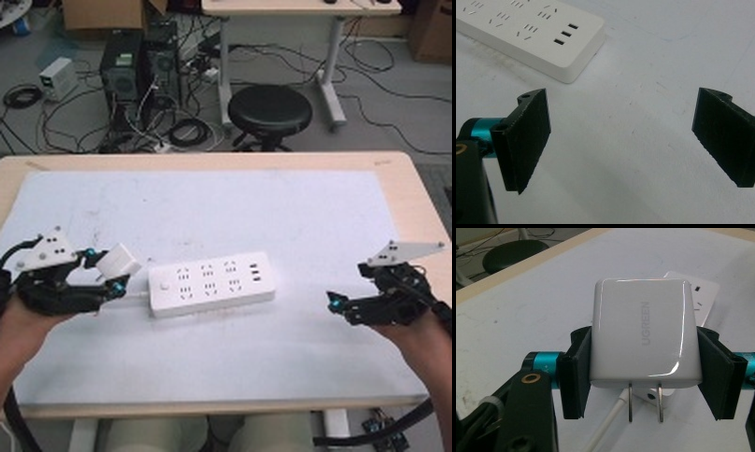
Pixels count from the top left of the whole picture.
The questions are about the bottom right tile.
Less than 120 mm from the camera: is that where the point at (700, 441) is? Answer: No.
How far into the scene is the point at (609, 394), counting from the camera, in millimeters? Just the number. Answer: 229
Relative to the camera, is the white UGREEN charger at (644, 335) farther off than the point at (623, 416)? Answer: No.
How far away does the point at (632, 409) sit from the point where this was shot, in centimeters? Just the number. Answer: 21.6
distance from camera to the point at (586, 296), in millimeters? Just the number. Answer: 352
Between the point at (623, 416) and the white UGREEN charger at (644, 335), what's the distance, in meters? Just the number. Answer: 0.152
